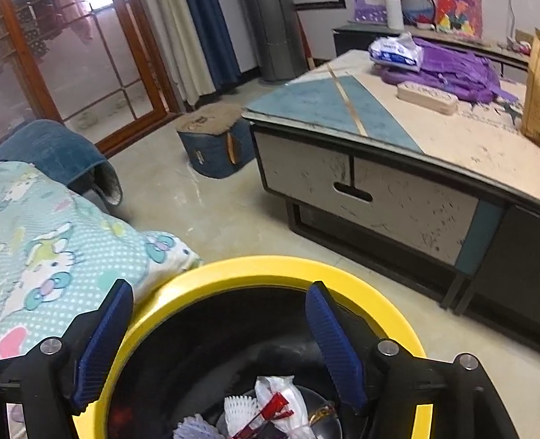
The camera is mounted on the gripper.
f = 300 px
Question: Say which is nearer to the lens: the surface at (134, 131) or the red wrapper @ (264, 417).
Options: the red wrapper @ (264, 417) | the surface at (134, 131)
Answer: the red wrapper @ (264, 417)

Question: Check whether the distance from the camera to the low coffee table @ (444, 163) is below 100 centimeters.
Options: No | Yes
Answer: Yes

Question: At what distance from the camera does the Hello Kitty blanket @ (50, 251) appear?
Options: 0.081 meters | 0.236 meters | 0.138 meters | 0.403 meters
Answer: 0.236 meters

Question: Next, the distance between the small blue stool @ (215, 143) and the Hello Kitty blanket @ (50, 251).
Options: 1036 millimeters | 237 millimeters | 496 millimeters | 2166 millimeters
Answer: 1036 millimeters

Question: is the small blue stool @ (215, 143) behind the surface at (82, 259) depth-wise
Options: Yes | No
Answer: Yes

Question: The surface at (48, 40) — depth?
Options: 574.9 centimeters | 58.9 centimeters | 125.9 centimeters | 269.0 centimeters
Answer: 125.9 centimeters

